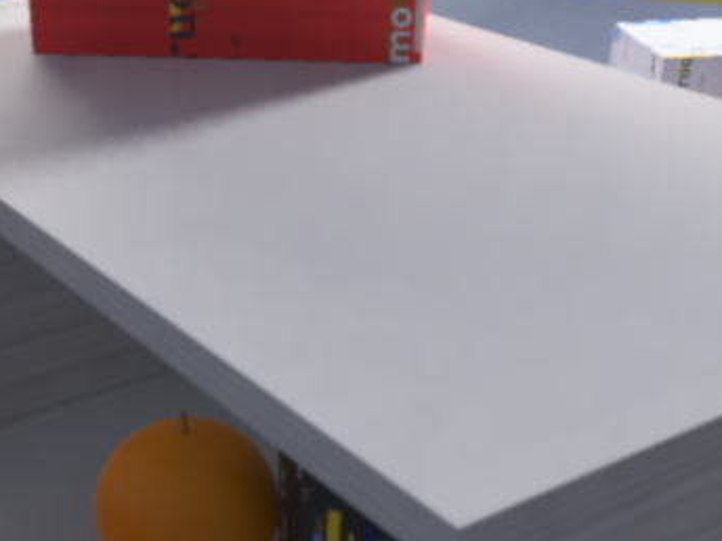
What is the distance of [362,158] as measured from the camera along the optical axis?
425 mm

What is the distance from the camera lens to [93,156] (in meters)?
0.422

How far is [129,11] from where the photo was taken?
0.523 metres

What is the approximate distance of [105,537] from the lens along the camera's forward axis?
535 mm
